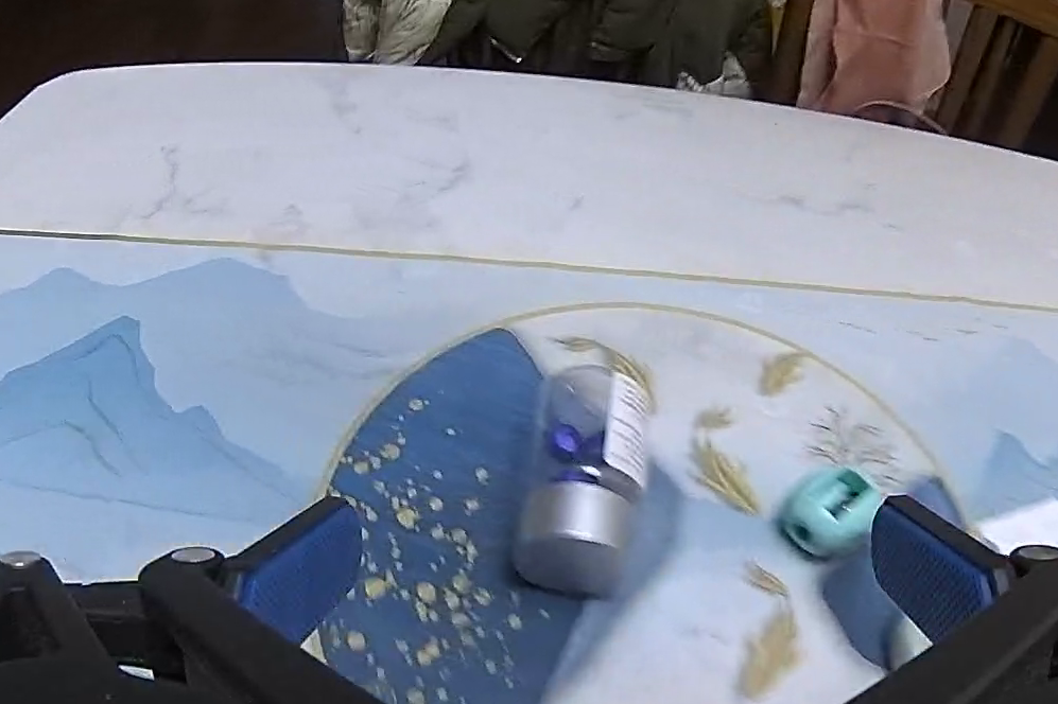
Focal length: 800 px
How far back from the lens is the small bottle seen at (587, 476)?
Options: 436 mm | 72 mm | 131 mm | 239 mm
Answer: 239 mm
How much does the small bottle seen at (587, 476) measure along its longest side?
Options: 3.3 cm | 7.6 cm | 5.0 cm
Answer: 7.6 cm
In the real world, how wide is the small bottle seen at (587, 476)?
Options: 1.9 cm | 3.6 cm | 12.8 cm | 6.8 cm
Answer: 3.6 cm
